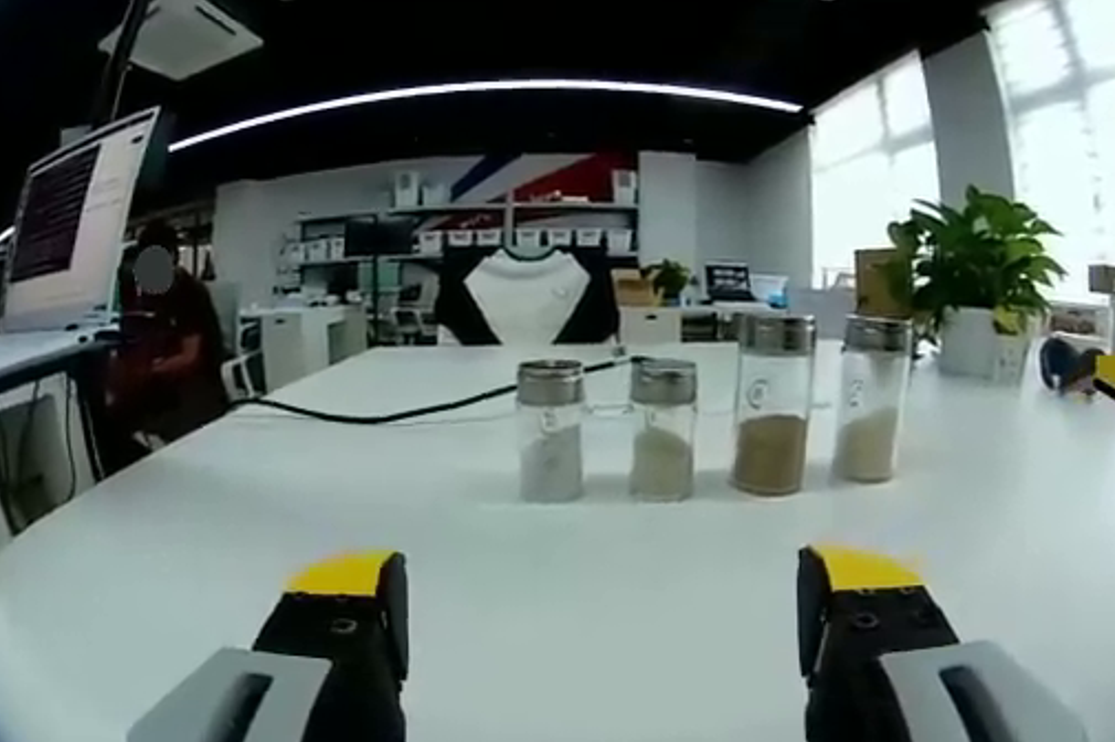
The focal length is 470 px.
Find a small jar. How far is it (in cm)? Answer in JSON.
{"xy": [663, 383], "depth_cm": 29.5}
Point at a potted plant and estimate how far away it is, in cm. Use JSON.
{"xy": [972, 268], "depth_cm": 64.5}
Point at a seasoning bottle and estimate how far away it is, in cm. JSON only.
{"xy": [776, 345], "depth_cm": 29.3}
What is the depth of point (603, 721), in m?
0.12
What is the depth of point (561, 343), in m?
1.17
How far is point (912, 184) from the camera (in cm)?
260.9
